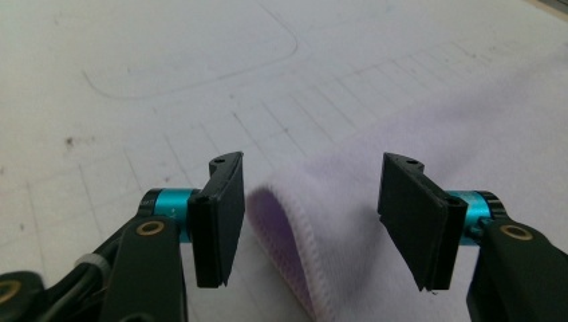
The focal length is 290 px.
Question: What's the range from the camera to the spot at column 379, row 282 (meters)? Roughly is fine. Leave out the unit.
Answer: 0.11

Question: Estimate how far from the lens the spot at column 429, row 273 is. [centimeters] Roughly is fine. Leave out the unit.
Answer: 7

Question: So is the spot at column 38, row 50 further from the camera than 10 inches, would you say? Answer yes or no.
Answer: No

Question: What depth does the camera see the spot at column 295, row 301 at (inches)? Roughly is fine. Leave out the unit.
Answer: 4

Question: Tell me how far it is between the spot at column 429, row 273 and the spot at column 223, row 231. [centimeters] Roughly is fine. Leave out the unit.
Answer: 5

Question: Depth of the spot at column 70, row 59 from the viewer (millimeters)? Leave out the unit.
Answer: 174

